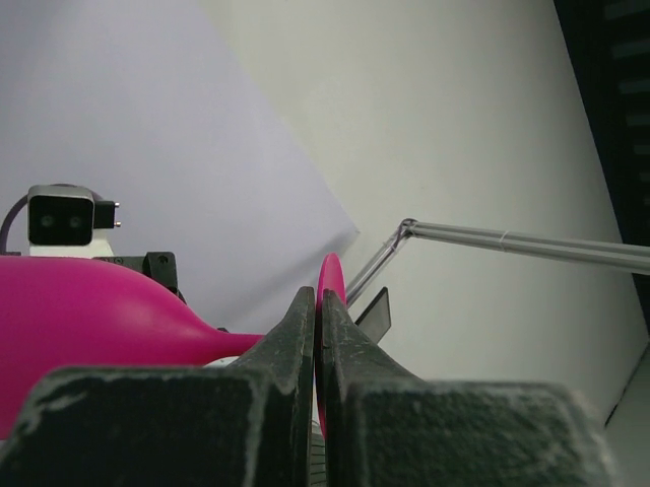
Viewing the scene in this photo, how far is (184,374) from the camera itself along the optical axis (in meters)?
0.039

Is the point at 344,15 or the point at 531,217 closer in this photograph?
the point at 344,15

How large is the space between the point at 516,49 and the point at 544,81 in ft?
0.694

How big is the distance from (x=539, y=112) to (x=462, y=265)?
2.297ft

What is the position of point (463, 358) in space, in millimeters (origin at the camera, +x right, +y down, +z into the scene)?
(509, 410, 1442)

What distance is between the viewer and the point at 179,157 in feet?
2.698

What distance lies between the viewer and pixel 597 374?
83.24 inches

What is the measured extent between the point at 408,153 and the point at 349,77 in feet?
0.958

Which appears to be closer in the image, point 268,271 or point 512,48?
point 268,271

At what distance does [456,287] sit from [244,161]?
2.806ft

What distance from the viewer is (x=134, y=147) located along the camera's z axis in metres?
0.773

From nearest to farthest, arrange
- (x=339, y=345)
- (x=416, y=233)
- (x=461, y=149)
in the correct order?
(x=339, y=345) < (x=416, y=233) < (x=461, y=149)

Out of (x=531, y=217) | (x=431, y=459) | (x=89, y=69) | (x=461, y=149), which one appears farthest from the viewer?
(x=531, y=217)

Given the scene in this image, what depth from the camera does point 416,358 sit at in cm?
130.5

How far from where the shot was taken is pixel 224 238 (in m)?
0.902

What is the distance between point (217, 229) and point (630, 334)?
2527mm

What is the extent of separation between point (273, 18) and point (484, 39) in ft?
2.574

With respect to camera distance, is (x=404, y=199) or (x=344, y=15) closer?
(x=344, y=15)

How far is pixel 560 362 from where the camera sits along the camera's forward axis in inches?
73.09

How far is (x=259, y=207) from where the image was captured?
942mm

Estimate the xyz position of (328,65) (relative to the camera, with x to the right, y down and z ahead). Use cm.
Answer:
(1.2, -45.9, 100.5)

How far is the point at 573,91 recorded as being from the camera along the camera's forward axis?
5.350 feet

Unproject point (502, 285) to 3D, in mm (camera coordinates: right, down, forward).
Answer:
(682, 151, 1515)
